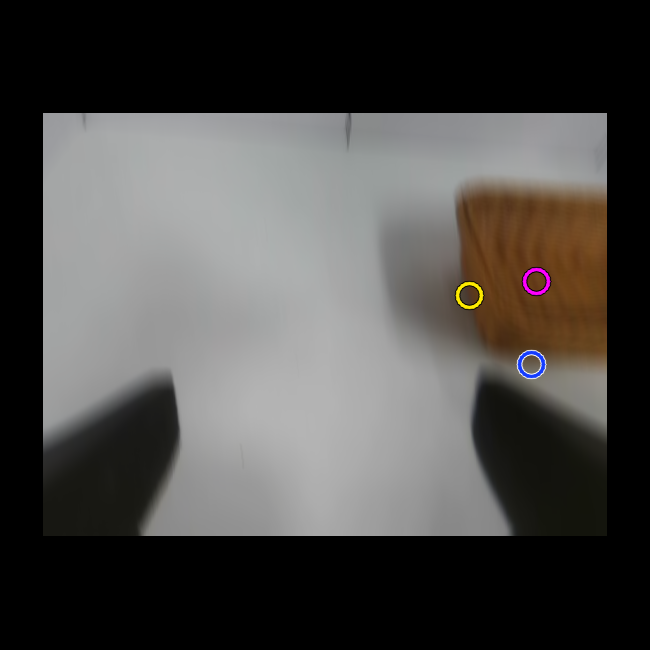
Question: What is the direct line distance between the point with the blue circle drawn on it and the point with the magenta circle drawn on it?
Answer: Roughly 107 mm in a straight line.

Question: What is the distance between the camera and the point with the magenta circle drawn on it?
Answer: Roughly 508 mm.

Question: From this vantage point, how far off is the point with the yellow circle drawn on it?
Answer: 478 mm.

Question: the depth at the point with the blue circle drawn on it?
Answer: Approximately 452 mm.

